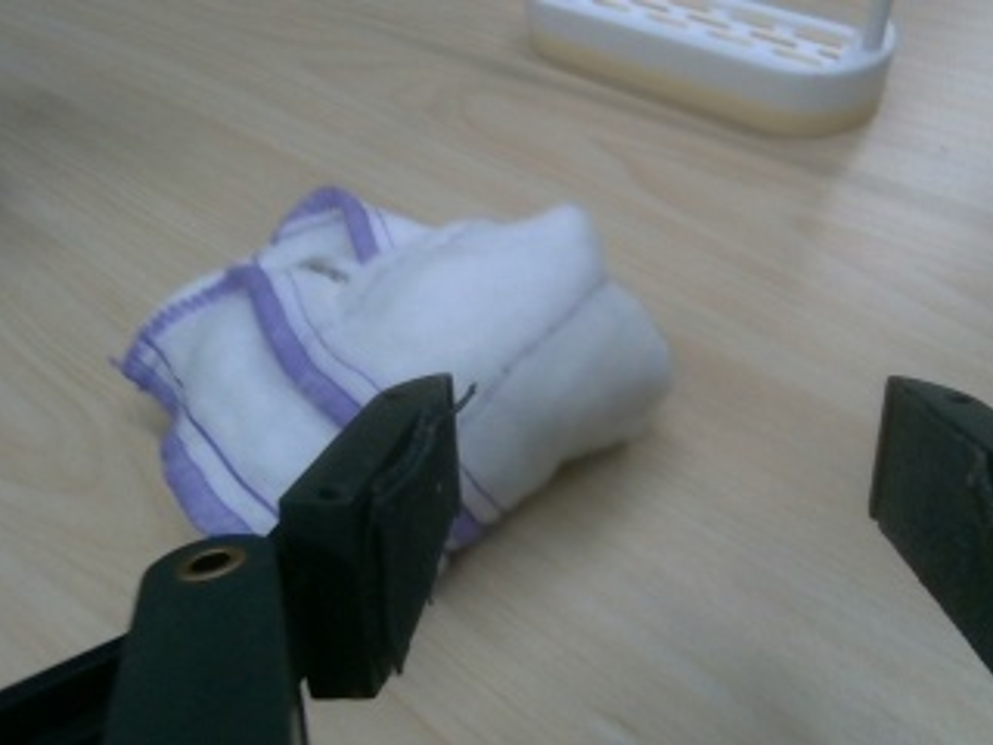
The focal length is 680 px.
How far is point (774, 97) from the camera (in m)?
0.244
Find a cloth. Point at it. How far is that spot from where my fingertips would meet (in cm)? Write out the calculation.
Where the fingertips would meet: at (656, 424), depth ≈ 11.2 cm
Cloth: at (373, 302), depth ≈ 15.3 cm
Ahead = object depth - fingertip depth = 15.3 - 11.2 = 4.1 cm
Right of the fingertips ≈ -6.1 cm
Down from the fingertips ≈ -2.5 cm
Total distance = √(ahead² + right² + down²) = √(4.1² + (-6.1)² + (-2.5)²) = 7.8 cm
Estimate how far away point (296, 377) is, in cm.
14.5
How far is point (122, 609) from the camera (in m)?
0.154
